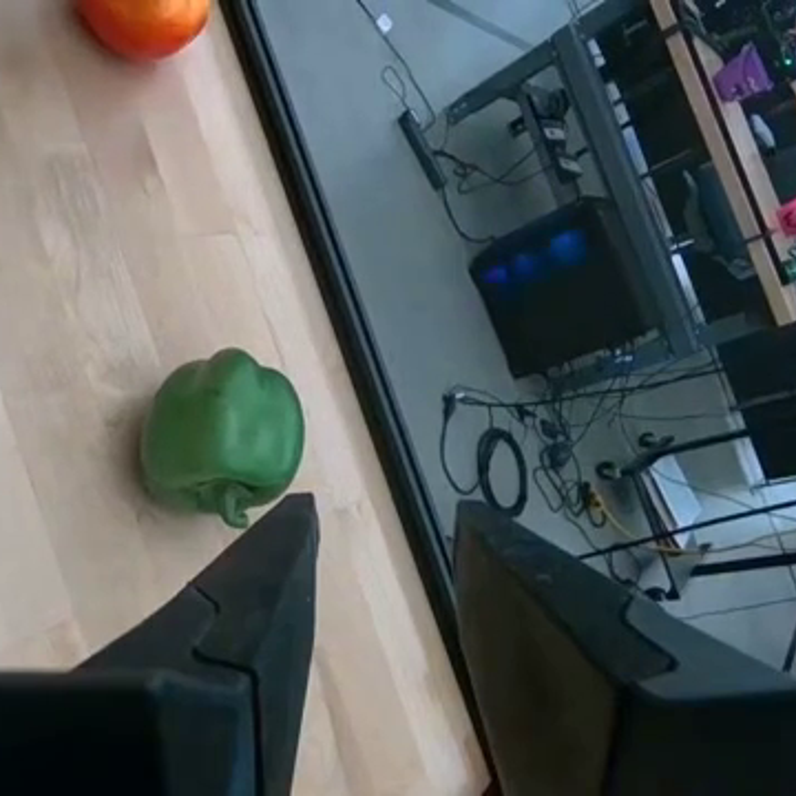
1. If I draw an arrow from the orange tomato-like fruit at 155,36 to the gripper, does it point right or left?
right
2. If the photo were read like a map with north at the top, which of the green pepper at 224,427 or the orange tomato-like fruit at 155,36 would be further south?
the green pepper
